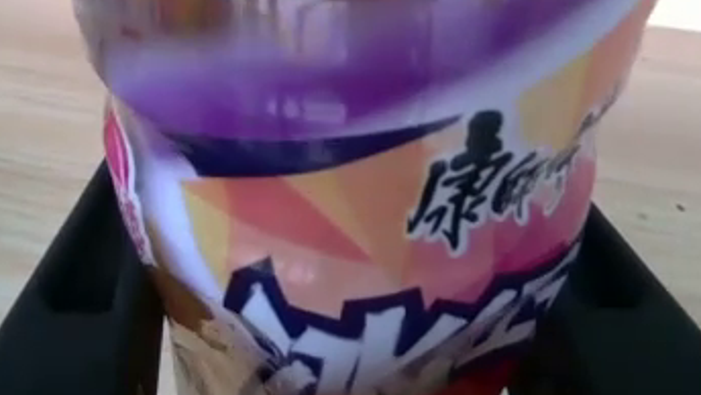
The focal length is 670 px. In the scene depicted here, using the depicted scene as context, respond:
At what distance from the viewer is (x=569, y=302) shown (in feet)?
0.282

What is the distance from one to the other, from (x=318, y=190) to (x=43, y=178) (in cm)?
25.2

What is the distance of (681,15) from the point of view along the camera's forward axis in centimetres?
38.5

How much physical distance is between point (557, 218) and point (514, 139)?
0.047 feet

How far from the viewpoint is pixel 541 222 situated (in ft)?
0.245

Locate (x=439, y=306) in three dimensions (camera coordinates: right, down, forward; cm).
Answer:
(0.9, 1.1, 7.4)

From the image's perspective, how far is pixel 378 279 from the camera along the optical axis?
2.75 inches

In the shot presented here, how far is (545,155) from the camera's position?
6.9 centimetres

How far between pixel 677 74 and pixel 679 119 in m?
0.046

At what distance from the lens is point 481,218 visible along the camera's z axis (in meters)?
0.070

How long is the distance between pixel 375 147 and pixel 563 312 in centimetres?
3.6

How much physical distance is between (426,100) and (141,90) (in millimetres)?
28

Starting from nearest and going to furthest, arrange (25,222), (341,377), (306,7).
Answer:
(306,7)
(341,377)
(25,222)

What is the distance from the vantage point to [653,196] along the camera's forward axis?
0.302 meters

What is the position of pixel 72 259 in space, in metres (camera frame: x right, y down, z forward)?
(-0.037, 0.008, 0.085)

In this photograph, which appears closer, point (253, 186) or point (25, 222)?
point (253, 186)

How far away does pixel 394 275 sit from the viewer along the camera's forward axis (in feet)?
0.229

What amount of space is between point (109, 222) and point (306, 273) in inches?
1.46

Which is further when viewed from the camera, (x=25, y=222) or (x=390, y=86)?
(x=25, y=222)

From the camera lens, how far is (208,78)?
2.36 inches

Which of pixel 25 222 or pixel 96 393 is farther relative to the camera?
pixel 25 222

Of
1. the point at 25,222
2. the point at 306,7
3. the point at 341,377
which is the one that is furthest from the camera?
the point at 25,222

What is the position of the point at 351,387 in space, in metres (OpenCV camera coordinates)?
(0.000, 0.021, 0.078)
